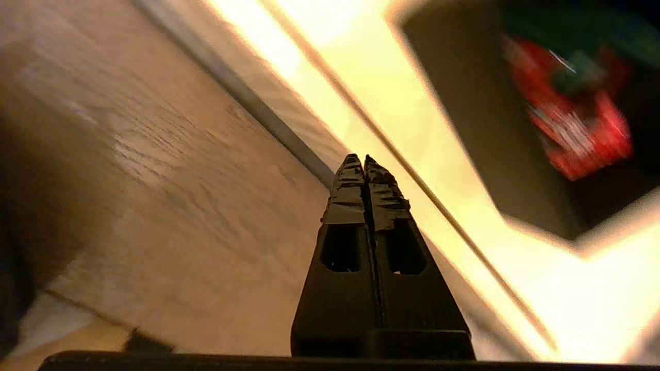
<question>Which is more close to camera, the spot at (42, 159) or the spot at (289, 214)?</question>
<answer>the spot at (42, 159)</answer>
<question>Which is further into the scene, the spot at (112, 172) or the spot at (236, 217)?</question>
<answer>the spot at (236, 217)</answer>
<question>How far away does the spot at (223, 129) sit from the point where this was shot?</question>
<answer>0.57 m</answer>
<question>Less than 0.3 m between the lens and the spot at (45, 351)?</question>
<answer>no</answer>
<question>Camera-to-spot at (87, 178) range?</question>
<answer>0.51 m</answer>
